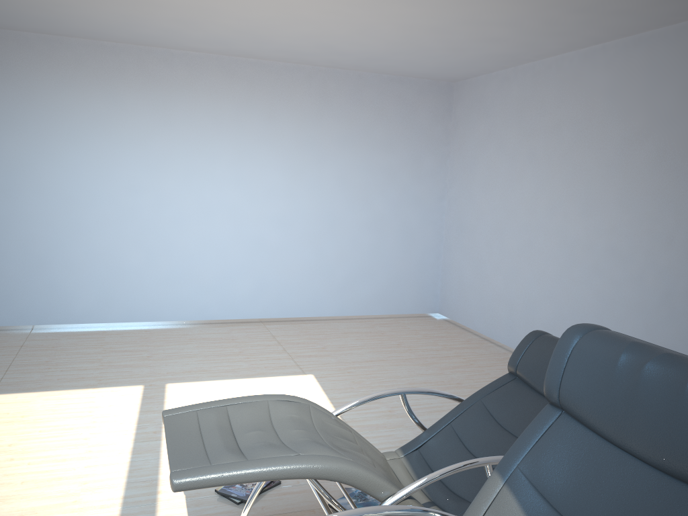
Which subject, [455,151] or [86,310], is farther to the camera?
[455,151]

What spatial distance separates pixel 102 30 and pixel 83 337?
9.66ft

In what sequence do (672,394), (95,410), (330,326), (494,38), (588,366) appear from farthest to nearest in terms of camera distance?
(330,326)
(494,38)
(95,410)
(588,366)
(672,394)

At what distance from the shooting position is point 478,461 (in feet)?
7.36

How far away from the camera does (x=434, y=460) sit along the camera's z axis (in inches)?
111

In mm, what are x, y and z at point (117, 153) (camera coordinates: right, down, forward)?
(-2339, -1081, 6163)

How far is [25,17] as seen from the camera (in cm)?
515

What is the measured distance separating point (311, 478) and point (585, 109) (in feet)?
14.3

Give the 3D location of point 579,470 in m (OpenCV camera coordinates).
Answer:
(0.70, 0.63, 1.77)

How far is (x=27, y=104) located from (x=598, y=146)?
534 cm

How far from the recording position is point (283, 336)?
6.33 meters

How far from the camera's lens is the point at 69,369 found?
4.98 m

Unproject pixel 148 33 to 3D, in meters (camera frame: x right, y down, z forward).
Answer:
(-1.81, -2.08, 5.52)

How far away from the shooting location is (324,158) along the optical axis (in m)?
6.90

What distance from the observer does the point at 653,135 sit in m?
4.53

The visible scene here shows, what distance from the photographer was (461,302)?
7143mm

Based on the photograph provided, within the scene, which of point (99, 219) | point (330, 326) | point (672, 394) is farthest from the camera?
point (330, 326)

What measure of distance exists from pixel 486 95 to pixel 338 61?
5.59 feet

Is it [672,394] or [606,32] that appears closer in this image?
[672,394]

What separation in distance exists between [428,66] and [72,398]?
4682 millimetres

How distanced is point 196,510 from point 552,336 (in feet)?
6.58

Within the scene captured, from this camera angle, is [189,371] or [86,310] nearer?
[189,371]

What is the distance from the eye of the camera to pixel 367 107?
22.9 ft
